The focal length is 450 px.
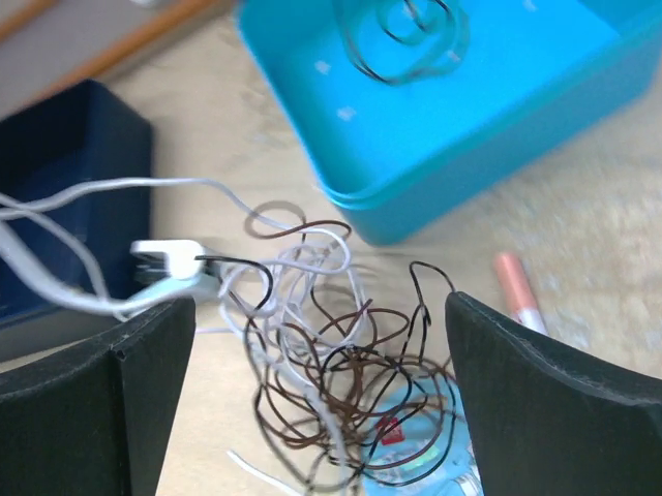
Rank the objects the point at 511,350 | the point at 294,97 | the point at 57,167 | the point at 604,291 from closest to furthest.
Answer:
the point at 511,350
the point at 604,291
the point at 294,97
the point at 57,167

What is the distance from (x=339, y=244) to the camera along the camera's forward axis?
27.3cm

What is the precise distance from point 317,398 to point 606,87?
0.21 meters

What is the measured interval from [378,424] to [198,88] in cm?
30.2

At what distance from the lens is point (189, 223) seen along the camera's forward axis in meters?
0.33

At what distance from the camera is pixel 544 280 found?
223 mm

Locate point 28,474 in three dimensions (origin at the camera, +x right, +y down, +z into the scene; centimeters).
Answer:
(-4.5, 3.4, 6.5)

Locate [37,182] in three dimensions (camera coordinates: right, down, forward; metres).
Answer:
(-0.274, -0.061, 0.412)

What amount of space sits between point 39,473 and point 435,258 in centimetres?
20.9

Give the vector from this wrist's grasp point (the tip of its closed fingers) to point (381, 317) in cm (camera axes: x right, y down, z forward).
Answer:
(3.1, 2.1, 9.7)

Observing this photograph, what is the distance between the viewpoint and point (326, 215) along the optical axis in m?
0.28

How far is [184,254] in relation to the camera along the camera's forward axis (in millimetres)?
279

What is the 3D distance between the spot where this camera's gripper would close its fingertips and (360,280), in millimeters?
112

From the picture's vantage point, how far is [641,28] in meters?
0.19

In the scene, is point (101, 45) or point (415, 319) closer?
point (415, 319)

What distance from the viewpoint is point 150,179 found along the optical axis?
0.34 meters

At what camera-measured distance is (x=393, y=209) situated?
0.738ft

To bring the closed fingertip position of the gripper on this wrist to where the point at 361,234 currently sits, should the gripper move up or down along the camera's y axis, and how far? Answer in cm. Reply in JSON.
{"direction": "up", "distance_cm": 2.5}

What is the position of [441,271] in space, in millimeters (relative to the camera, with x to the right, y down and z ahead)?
(59, 13, 244)

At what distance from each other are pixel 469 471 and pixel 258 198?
0.678 feet

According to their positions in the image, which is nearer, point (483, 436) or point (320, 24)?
point (483, 436)

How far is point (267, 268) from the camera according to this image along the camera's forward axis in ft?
0.94

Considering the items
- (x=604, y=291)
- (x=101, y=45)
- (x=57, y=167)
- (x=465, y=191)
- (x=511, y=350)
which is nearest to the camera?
(x=511, y=350)

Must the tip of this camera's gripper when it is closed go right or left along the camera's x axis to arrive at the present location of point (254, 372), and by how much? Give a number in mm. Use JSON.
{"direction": "left", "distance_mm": 41}

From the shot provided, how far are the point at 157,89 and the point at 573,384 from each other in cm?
41.0

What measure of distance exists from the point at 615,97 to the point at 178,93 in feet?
1.05

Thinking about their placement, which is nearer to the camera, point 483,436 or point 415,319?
point 483,436
